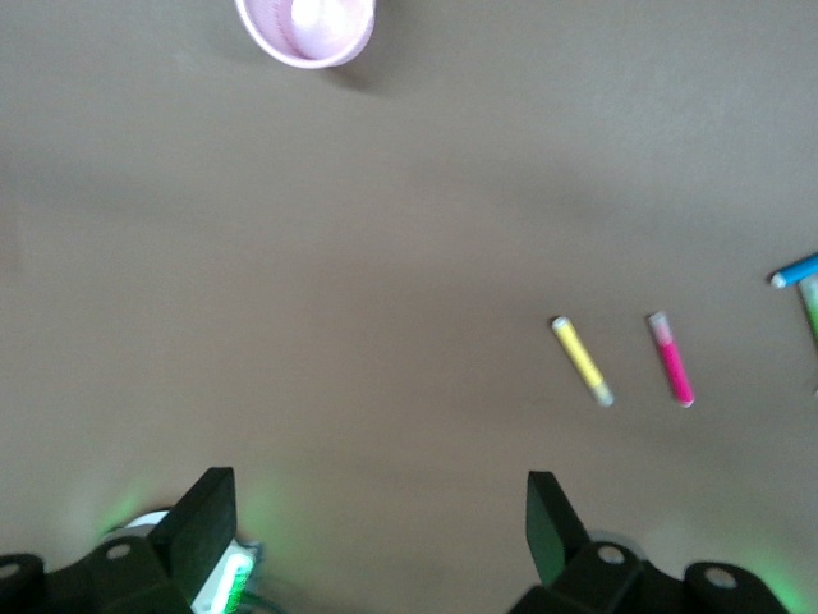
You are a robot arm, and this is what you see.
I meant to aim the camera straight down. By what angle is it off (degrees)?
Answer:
Around 25°
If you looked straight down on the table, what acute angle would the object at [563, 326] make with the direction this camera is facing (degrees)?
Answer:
Around 30°
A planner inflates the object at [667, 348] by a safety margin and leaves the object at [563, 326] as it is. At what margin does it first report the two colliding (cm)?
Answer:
Around 6.6 cm
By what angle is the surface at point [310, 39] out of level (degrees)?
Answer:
Around 4°
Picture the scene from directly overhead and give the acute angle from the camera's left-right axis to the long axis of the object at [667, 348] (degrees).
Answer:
Around 61°
